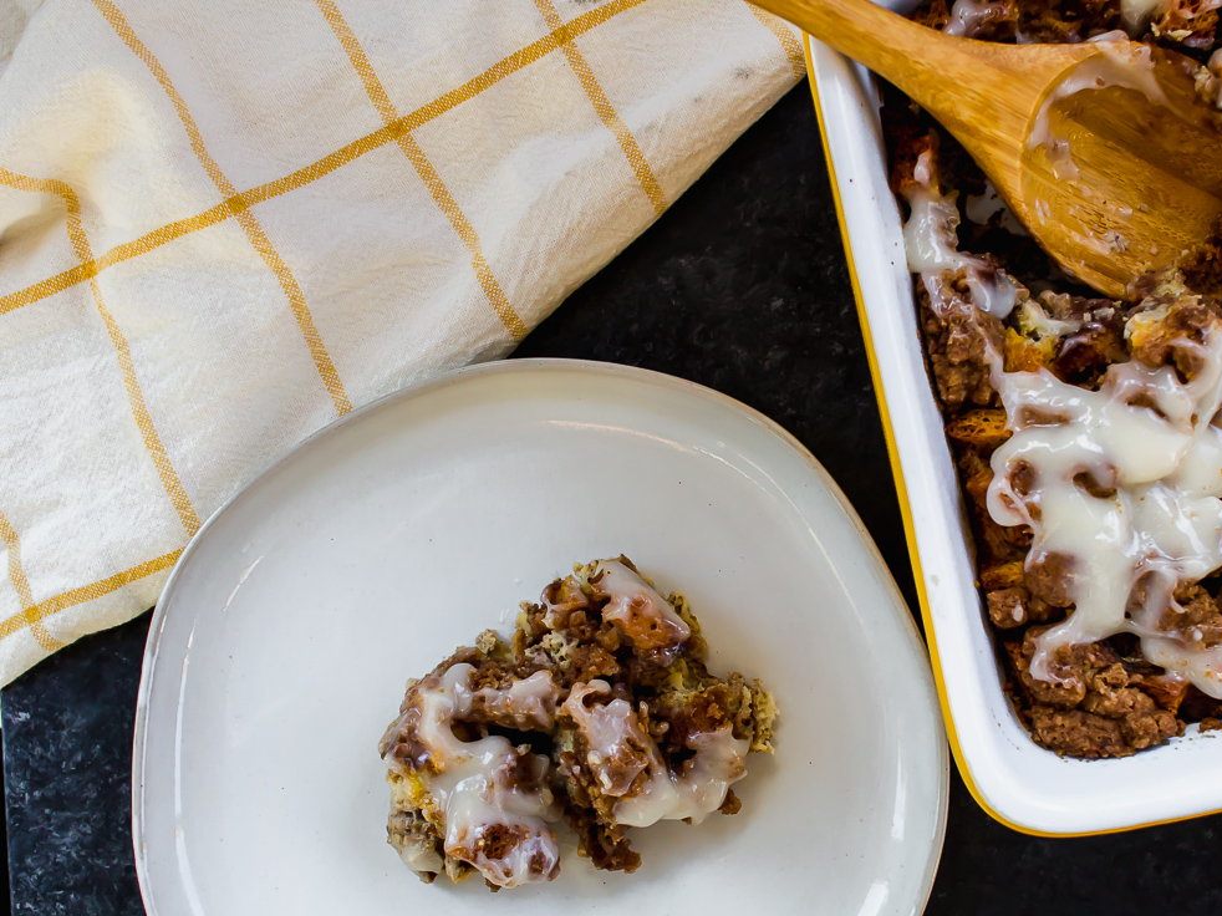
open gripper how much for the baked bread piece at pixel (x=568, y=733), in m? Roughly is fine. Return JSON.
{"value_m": 0.10}
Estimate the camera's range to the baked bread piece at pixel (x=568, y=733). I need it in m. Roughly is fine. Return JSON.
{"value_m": 0.32}
